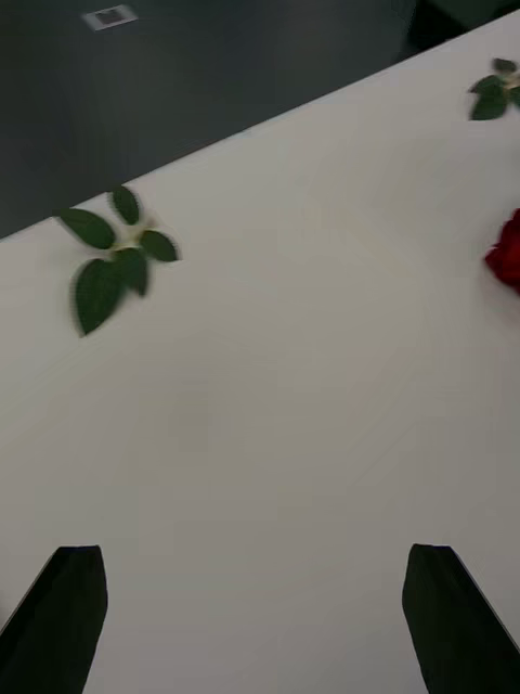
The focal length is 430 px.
[request] If the big green leaf @ (87, 228) marks the destination, how far should the sprig @ (98, 290) travel left/right, up/down and forward/back as the camera sees it? (in mm)
[reply] 15mm to the left, then 60mm up, then 12mm forward.
[request] For the large green leaf @ (159, 246), the stationary target, which direction must the red flower be moved horizontally in the image?
[reply] Left.
[request] Is the big green leaf @ (87, 228) less wide than 17mm?
[reply] No.
